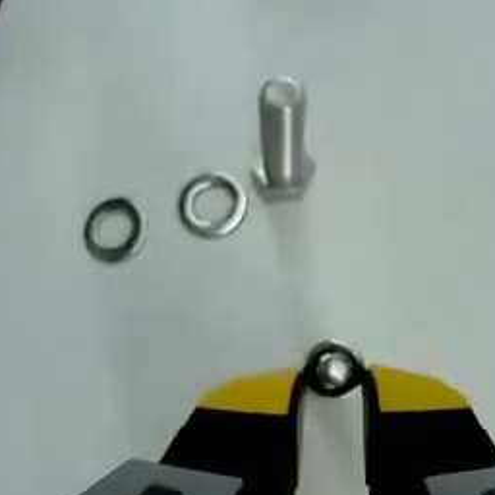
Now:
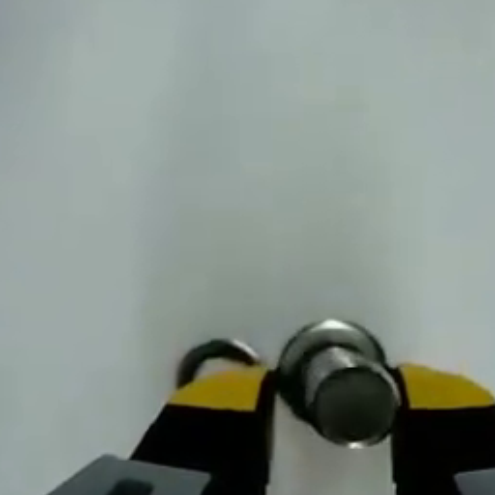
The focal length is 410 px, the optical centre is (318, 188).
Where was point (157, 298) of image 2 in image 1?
[161, 167]
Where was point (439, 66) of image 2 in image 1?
[313, 18]
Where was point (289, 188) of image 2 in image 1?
[234, 91]
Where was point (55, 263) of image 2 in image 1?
[83, 171]
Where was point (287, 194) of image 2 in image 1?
[233, 94]
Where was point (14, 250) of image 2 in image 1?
[48, 176]
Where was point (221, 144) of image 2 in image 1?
[187, 80]
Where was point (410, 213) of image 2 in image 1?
[310, 89]
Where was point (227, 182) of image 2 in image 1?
[195, 97]
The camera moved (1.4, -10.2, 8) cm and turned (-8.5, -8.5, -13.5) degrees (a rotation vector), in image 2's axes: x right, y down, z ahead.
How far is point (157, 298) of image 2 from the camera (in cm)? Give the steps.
Same point in image 1: (161, 167)
Lens distortion: too large to triangulate
Depth by eye ≈ 14.1 cm
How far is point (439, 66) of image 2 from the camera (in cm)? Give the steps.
Same point in image 1: (313, 18)
Lens distortion: too large to triangulate
Depth by eye ≈ 17.8 cm
